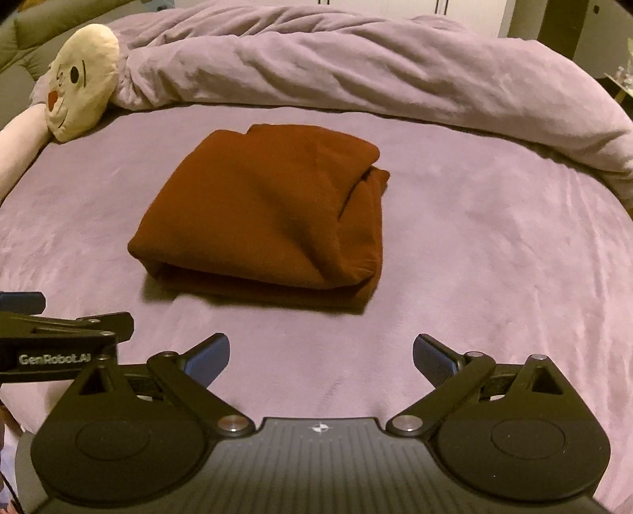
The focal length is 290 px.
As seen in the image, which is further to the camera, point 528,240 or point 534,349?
point 528,240

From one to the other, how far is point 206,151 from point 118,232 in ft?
0.494

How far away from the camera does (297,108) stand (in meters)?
0.458

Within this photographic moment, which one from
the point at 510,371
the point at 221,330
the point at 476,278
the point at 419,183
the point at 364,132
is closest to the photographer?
the point at 510,371

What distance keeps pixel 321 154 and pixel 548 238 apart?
308mm

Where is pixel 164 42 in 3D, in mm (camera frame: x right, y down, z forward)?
(-413, -595, 522)

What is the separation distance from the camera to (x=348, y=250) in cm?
24.4

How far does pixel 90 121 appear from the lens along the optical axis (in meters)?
0.450

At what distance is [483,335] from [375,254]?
0.126 m

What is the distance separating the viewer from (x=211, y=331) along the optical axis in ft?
0.789

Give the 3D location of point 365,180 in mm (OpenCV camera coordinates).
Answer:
(45, -90, 290)

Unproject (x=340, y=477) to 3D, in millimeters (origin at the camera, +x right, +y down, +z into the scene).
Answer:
(3, 37, 43)

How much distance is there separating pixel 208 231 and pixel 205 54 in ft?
1.451

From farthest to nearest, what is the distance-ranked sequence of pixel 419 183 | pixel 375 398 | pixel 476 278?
pixel 419 183 > pixel 476 278 > pixel 375 398

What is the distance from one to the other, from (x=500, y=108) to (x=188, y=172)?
1.583 feet

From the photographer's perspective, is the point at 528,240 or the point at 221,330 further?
the point at 528,240

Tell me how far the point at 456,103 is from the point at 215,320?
1.564ft

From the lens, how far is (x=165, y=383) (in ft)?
0.228

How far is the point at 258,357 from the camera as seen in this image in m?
0.229

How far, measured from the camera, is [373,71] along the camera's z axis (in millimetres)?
410

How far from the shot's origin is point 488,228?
0.308 meters

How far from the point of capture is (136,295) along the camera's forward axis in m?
0.258
